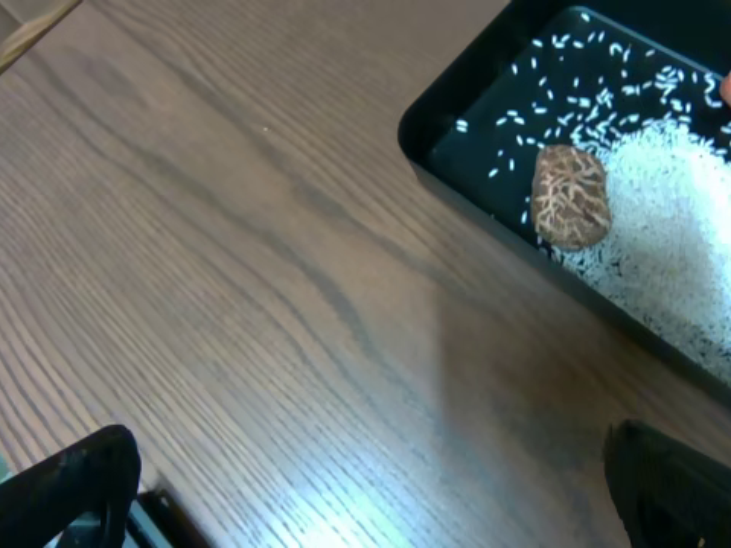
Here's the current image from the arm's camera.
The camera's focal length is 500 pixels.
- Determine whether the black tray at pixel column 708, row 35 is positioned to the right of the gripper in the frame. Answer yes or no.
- Yes.
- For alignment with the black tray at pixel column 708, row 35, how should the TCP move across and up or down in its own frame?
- Right by 0.20 metres / up by 0.07 metres.
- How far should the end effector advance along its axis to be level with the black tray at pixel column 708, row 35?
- About 0.25 metres.
